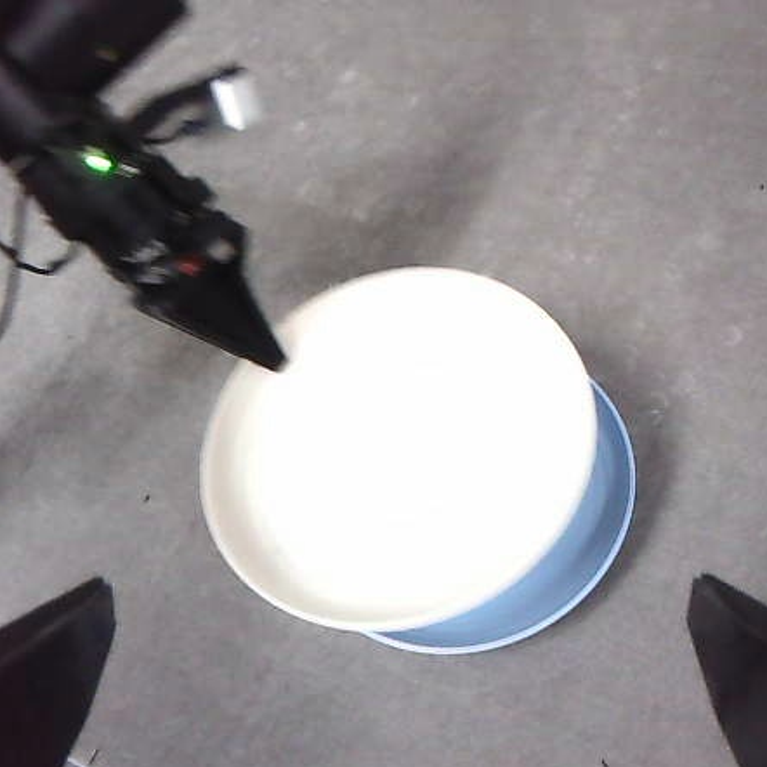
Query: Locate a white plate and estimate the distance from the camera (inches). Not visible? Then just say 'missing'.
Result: [405, 445], 15 in
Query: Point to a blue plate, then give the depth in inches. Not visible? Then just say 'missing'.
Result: [568, 582], 16 in
